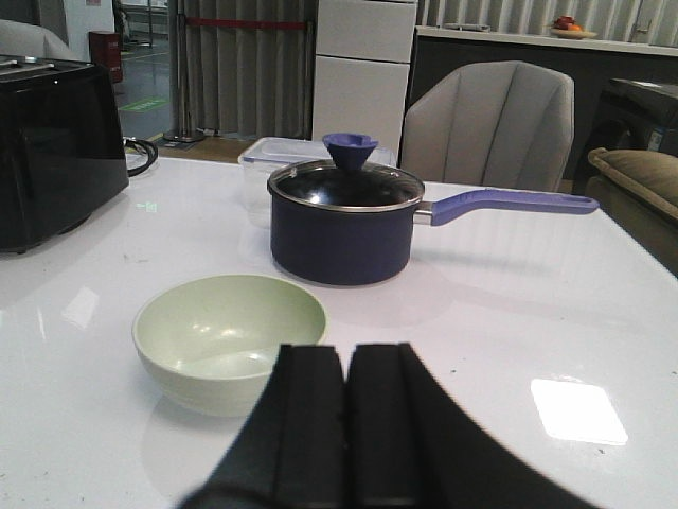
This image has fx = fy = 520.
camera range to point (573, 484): 33.4 centimeters
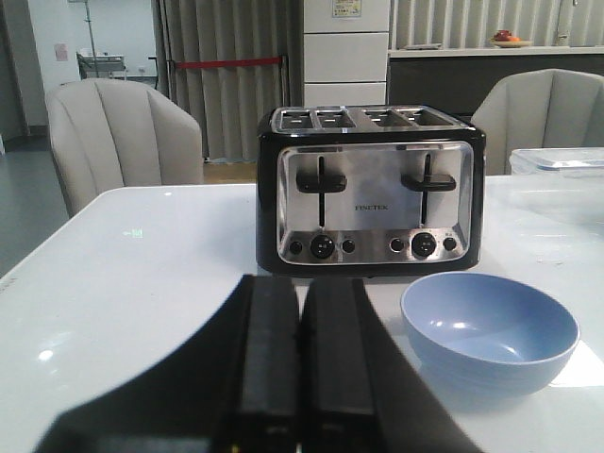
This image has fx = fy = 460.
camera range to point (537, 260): 59.3 centimeters
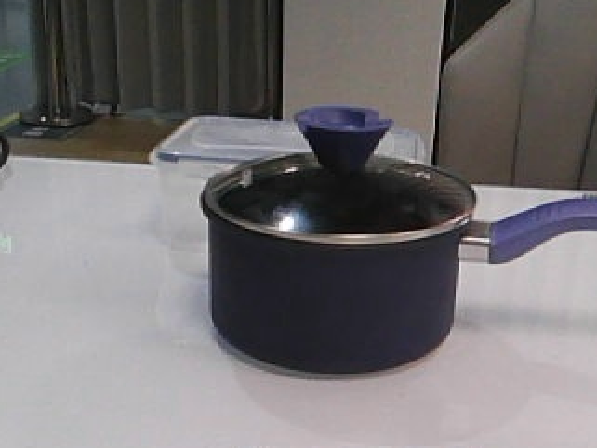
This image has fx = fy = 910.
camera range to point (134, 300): 63.9 centimeters
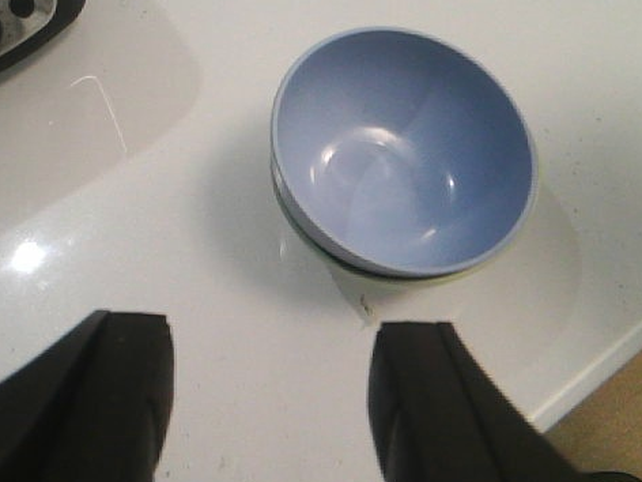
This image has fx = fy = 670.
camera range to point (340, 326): 36.4 centimeters
